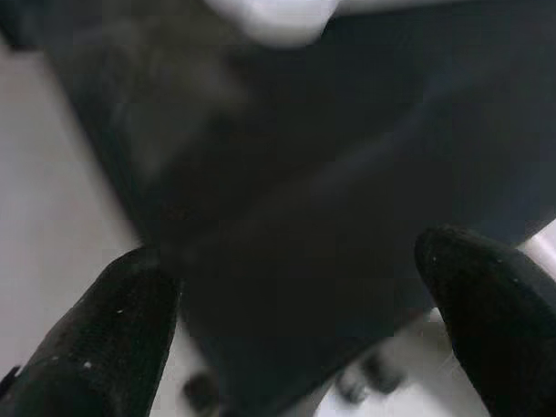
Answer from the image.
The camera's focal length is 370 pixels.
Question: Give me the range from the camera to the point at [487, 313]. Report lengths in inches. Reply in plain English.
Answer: From the lens, the point at [487, 313] is about 3 in away.

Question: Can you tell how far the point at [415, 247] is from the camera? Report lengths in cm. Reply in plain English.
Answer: The z-distance from the camera to the point at [415, 247] is 10 cm.

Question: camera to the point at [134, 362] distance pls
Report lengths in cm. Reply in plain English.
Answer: The camera sees the point at [134, 362] at a depth of 7 cm.

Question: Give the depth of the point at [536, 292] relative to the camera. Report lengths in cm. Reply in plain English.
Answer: From where the picture was taken, the point at [536, 292] is about 6 cm away.

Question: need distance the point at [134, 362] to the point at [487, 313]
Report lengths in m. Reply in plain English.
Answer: Straight-line distance, the point at [134, 362] to the point at [487, 313]: 0.07 m.

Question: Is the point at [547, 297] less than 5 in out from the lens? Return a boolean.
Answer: True

